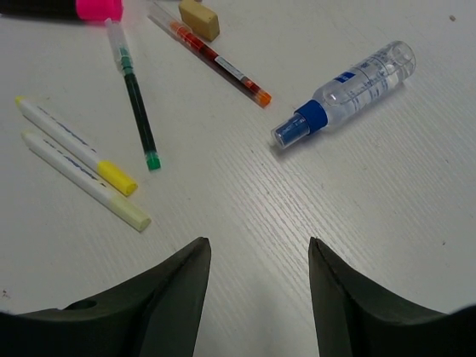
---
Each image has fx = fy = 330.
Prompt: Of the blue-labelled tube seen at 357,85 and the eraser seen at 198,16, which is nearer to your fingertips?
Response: The blue-labelled tube.

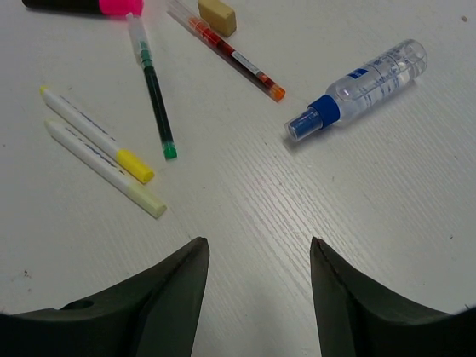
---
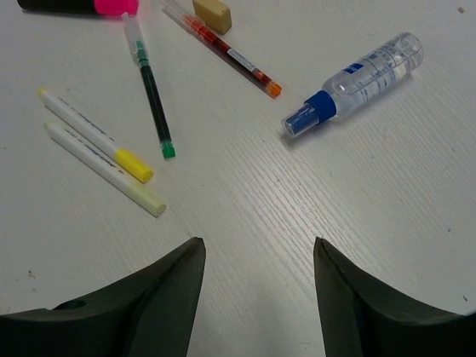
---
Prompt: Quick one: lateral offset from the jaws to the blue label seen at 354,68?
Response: Right: 0.069 m.

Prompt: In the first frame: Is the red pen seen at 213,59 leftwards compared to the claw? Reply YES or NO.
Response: YES.

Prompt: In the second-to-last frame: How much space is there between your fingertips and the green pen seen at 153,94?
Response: 0.193 m.

